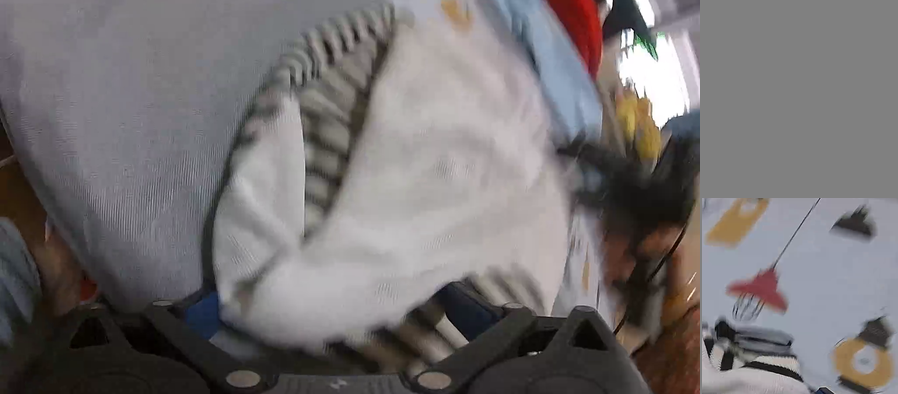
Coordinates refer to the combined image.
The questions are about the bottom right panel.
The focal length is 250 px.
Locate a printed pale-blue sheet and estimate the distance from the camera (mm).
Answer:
[818, 258], 312 mm

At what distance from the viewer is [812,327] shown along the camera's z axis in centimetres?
26.0

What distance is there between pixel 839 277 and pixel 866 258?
48mm

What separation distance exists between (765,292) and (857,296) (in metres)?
0.106

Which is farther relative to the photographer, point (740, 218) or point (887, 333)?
point (740, 218)

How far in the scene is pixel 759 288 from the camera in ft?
0.961

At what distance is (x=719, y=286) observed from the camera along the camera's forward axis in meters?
0.300

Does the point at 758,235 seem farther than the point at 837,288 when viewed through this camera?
Yes

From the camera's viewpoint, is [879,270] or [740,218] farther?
[740,218]

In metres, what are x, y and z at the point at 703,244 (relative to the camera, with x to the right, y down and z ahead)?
(-0.139, -0.079, 0.348)

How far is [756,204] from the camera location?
39.0cm

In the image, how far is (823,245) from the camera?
0.323 meters

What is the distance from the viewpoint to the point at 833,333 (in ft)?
0.834

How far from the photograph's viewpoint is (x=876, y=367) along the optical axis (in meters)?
0.232

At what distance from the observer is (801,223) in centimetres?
35.2

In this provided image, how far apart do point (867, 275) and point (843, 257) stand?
0.129 ft

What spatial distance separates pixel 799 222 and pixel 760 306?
14.6 centimetres

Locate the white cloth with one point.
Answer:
(717, 374)

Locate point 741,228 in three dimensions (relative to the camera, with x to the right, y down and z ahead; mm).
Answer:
(-83, -102, 359)
